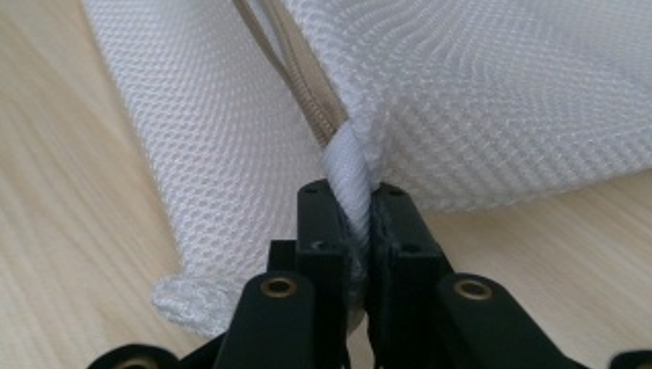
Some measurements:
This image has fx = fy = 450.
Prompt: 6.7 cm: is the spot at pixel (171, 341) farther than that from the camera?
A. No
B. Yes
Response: B.

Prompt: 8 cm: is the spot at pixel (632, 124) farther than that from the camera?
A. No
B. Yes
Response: B.

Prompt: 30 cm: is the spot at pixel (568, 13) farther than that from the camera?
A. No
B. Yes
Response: A.

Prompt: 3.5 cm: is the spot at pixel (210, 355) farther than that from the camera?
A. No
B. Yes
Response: B.

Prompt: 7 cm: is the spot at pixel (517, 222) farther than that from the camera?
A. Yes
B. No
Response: A.

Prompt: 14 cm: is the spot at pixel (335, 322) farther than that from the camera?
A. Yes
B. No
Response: B.

